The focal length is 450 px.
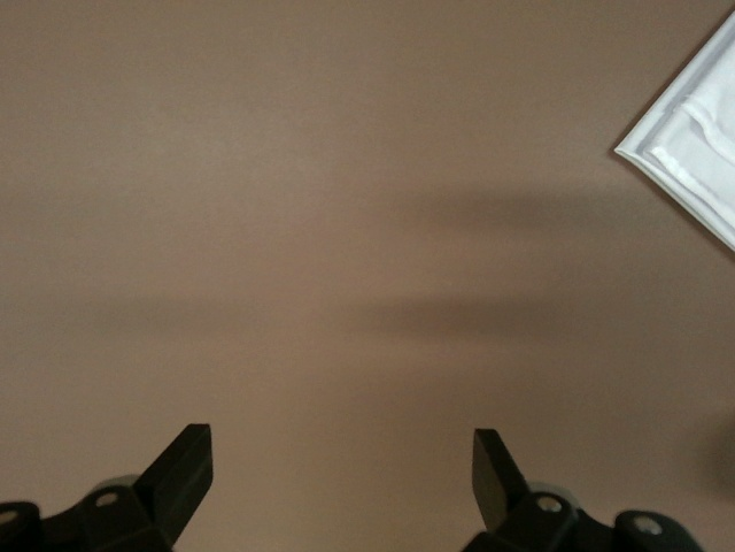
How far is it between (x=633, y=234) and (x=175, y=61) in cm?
39.6

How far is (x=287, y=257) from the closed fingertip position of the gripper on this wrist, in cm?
23.5

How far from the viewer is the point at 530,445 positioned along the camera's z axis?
404mm

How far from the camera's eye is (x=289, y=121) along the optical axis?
35.5 centimetres

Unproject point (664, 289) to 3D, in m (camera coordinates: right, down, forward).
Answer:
(0.248, 0.007, 0.373)

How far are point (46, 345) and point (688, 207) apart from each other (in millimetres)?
567

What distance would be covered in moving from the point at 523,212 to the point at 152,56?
0.322 metres

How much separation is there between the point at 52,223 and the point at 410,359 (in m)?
0.330

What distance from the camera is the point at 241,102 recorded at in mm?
354

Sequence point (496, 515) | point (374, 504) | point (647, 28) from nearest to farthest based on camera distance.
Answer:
1. point (496, 515)
2. point (647, 28)
3. point (374, 504)

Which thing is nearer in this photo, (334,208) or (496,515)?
(496,515)

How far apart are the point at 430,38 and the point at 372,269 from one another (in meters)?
0.186

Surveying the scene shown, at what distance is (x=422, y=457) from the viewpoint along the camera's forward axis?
1.339 feet

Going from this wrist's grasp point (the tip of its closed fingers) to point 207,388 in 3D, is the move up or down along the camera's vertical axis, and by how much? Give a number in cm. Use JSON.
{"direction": "down", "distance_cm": 3.4}

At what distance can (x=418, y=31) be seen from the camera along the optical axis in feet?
1.114

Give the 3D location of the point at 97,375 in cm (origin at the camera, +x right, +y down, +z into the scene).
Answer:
(-25.0, 8.6, 40.3)

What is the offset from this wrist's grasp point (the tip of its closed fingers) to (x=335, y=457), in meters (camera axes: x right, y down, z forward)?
(-0.022, 0.100, 0.246)

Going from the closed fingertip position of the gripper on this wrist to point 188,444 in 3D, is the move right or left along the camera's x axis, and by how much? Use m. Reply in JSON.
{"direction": "left", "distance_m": 0.045}

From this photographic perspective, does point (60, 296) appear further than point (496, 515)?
Yes

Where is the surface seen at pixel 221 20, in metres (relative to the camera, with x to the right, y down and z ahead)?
(-0.117, -0.202, 0.343)

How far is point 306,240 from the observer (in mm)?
373

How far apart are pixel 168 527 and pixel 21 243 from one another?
37.4 centimetres

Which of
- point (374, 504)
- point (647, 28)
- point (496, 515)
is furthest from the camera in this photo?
point (374, 504)

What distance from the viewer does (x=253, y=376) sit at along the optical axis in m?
0.397

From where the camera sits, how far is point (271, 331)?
1.276ft

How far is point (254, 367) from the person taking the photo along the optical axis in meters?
0.396
